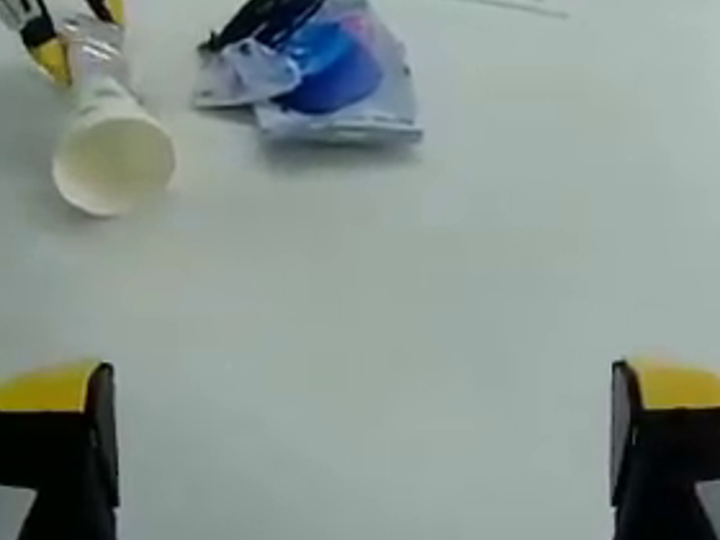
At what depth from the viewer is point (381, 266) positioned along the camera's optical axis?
0.292m

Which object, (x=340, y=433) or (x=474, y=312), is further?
(x=474, y=312)

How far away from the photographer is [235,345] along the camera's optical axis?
0.850 feet

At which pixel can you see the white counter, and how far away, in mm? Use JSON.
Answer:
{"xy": [608, 173], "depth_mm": 337}

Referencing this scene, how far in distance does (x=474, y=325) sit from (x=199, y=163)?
0.205m

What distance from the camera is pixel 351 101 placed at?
37.4cm

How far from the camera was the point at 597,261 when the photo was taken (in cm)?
28.9

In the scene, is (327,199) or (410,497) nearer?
(410,497)

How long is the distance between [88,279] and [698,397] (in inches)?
11.35

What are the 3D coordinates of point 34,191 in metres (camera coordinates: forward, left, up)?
(0.324, 0.223, 0.042)

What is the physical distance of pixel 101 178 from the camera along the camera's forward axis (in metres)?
0.300

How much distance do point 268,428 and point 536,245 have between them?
175 millimetres

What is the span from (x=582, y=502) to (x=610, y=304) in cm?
11.2

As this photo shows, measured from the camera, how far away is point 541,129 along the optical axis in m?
0.368

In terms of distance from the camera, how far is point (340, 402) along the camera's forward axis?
241mm

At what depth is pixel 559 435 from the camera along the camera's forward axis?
0.226m

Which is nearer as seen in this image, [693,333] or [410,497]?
[410,497]

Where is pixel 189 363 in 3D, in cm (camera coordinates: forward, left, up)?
(25.1, 8.1, -4.8)
